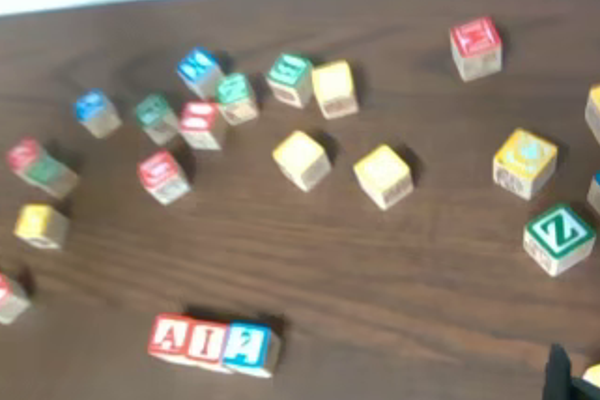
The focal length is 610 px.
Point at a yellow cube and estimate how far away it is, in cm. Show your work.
Pixel: (382, 171)
Edges: (368, 154), (401, 198)
Size in pixels = sqrt((401 - 368)^2 + (198 - 154)^2) = 55 px
True size: about 4.0 cm
Distance from the camera = focal length * true size / size in pixels = 610 * 4.0 / 55 = 44.4 cm
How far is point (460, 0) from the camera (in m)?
0.52
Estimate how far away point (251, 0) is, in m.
0.61
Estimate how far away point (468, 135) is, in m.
0.46
